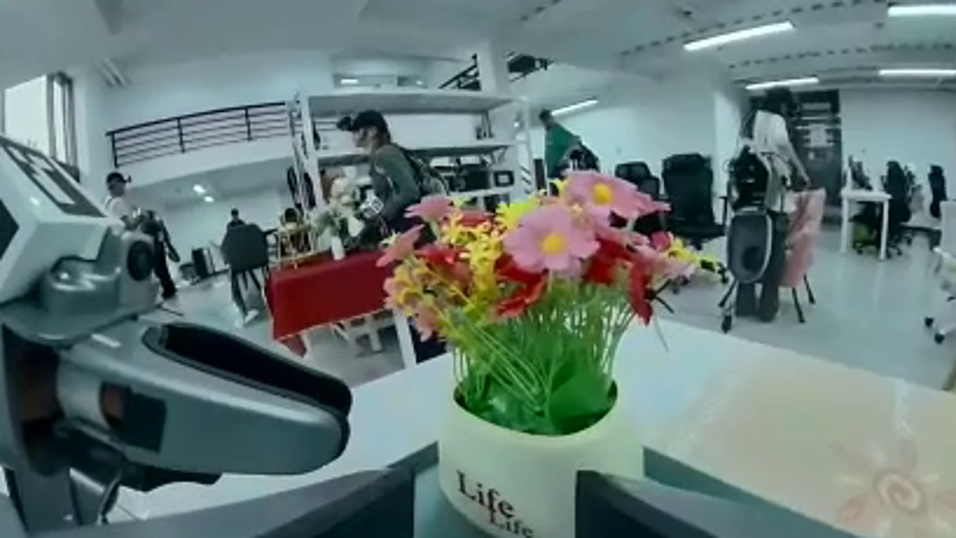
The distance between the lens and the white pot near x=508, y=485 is 16.7 cm.
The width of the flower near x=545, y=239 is 2.8 cm.
